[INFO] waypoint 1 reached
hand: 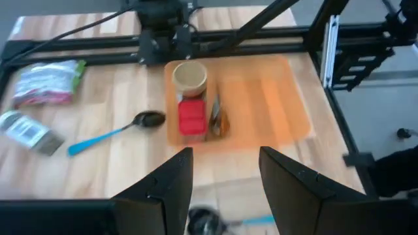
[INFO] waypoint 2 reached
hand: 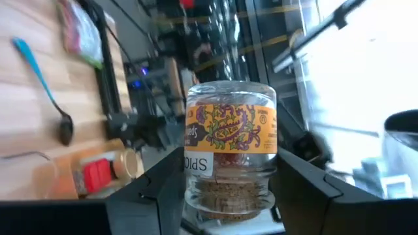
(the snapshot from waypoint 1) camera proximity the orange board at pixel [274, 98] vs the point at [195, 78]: the point at [195, 78]
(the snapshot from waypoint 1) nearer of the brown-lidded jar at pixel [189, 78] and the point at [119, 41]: the brown-lidded jar at pixel [189, 78]
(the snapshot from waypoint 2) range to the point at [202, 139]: 86 mm
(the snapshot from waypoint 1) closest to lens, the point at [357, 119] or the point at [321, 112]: the point at [321, 112]
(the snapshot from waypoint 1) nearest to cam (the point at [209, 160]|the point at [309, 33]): the point at [209, 160]
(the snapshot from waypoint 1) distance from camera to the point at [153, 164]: 404 mm
